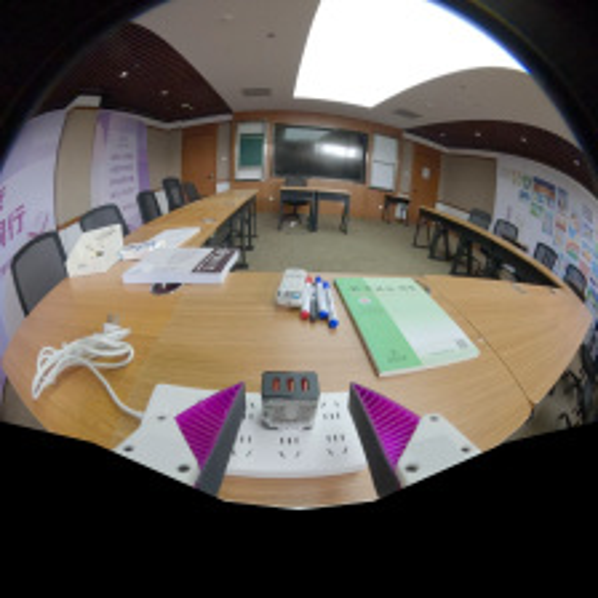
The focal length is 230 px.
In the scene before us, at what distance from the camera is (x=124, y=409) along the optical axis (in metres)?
0.187

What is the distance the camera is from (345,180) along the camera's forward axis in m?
5.081

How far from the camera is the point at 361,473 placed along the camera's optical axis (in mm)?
169

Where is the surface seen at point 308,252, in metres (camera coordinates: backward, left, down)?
(-2.930, -0.115, -0.581)

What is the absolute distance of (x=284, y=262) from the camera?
8.462 ft

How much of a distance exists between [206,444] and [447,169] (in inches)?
299.04

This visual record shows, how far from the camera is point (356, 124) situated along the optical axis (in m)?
4.367

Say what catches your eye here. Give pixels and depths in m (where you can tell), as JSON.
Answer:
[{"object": "small box", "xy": [292, 286], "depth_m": 0.444}, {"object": "white cable", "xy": [86, 356]}, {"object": "green sheet", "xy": [401, 324], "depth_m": 0.377}, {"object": "wooden table", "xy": [241, 335], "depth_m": 0.348}, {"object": "white power strip", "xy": [297, 436], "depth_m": 0.183}, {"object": "white box", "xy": [177, 262], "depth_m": 0.531}]

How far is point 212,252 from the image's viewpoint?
60.6cm

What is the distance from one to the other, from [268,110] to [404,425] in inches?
234.89

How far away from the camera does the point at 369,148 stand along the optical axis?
15.376 feet

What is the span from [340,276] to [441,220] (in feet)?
10.781

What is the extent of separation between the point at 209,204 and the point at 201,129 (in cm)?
444.7

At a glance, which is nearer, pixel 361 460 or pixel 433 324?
pixel 361 460

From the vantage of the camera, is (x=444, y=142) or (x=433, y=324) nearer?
(x=433, y=324)

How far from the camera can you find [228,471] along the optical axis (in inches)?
5.90

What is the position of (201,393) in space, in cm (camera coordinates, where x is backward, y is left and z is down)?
(-21.4, 10.2, 10.0)

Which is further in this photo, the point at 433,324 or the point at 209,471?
the point at 433,324
